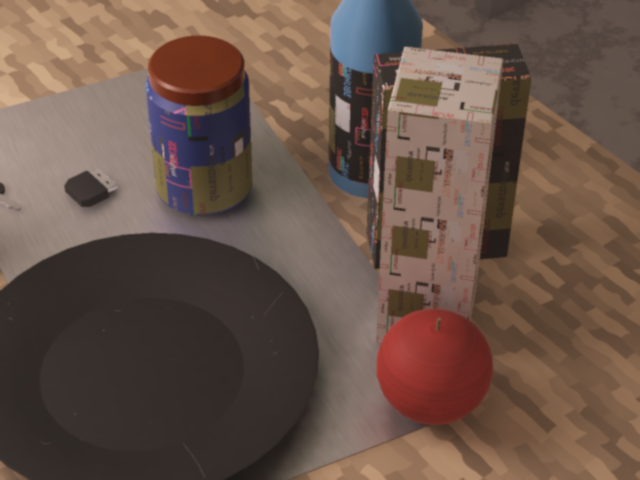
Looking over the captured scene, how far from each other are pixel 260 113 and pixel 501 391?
1.159 ft

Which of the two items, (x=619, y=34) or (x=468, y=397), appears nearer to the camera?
(x=468, y=397)

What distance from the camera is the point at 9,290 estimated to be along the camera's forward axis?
101.1cm

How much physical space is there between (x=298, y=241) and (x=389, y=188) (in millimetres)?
191

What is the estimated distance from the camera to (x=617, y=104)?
8.546ft

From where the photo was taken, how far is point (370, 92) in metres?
1.046

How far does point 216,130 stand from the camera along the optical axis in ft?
3.406

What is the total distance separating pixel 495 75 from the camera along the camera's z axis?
88.4 cm

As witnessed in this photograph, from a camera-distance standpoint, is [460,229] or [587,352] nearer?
[460,229]

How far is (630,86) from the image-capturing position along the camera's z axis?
2.645 m

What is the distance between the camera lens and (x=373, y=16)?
1.013 meters

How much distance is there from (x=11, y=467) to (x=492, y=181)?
0.389m

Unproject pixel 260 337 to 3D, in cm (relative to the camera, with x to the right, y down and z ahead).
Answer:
(-4.2, 6.9, 99.4)

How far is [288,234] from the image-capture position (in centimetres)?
108.5

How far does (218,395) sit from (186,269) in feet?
0.388

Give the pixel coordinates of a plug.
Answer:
(89, 187)

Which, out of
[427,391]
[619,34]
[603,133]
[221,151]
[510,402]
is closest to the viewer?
[427,391]

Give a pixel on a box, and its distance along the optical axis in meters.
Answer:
(436, 182), 0.890 meters

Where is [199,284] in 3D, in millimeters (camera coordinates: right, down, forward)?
(-88, 33, 1032)
